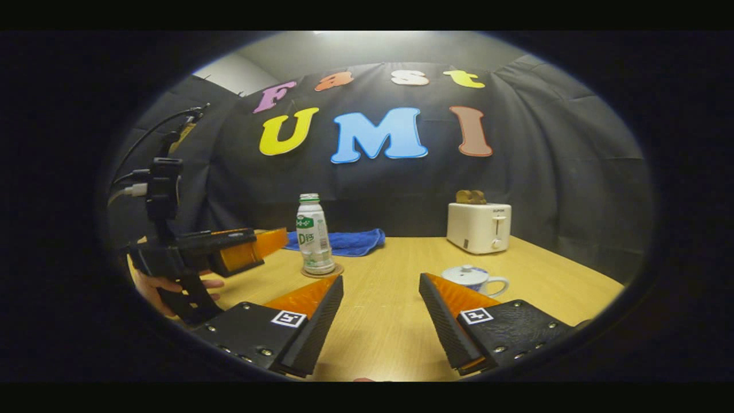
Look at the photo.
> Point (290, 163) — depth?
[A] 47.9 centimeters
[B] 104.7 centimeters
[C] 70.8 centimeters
C
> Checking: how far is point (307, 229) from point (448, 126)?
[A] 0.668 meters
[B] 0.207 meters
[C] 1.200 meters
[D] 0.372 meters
A
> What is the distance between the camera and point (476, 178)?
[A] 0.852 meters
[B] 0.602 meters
B
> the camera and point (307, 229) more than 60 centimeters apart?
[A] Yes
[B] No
B
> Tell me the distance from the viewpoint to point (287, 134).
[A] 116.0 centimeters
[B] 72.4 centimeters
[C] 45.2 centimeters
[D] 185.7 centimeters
B
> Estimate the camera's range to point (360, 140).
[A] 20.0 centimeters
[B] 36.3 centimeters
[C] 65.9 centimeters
C
